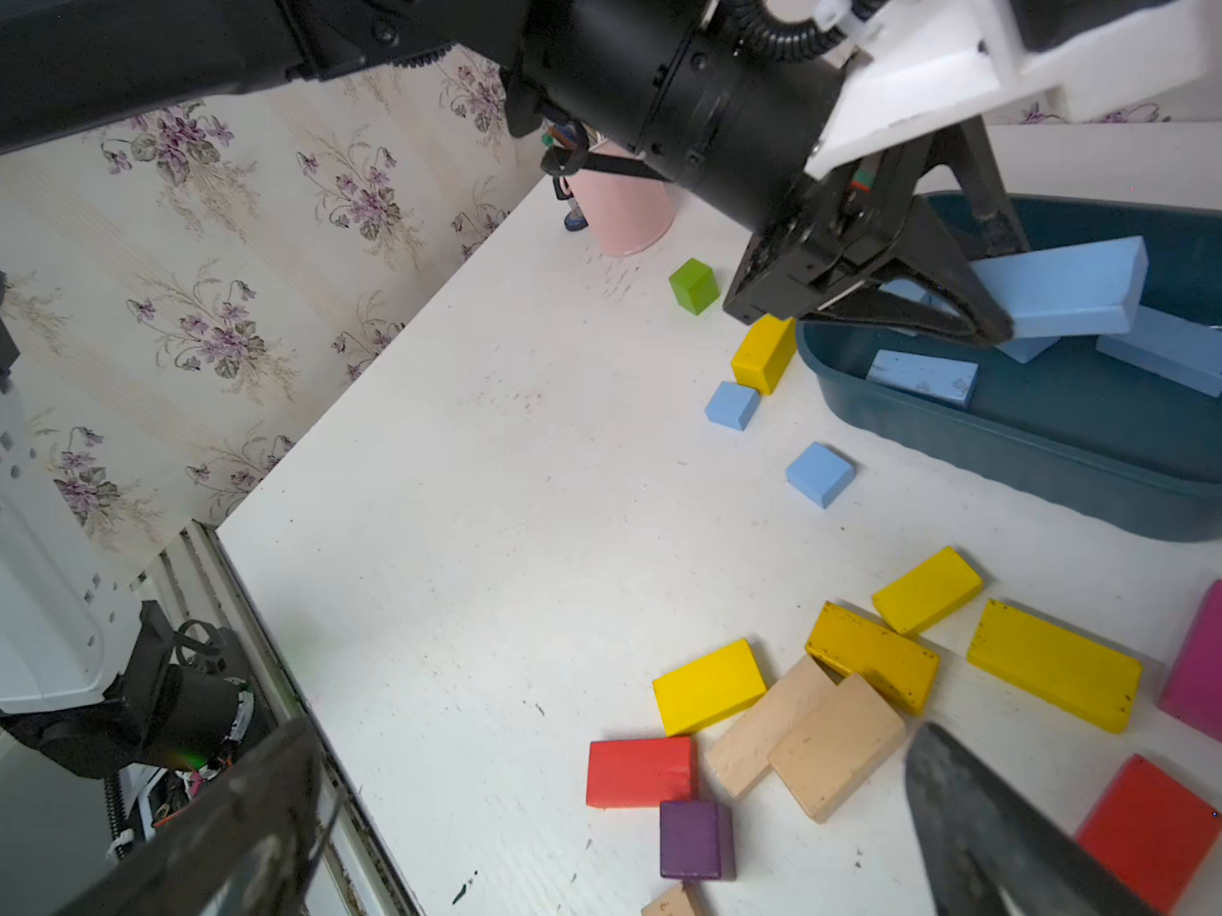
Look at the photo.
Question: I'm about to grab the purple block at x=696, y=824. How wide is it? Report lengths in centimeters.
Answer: 3.4 centimeters

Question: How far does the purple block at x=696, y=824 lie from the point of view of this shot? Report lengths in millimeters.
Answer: 265 millimeters

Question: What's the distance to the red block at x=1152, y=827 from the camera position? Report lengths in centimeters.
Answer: 21.7 centimeters

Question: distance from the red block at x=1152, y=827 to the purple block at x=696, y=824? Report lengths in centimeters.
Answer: 18.1 centimeters

